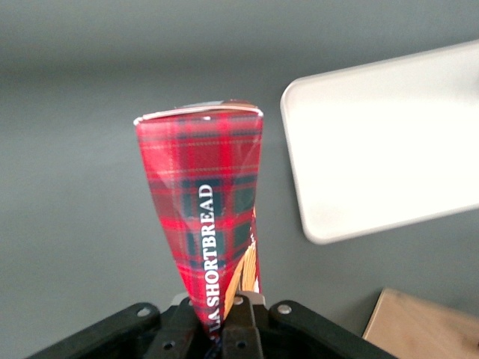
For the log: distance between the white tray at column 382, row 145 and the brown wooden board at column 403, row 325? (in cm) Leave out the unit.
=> 30.1
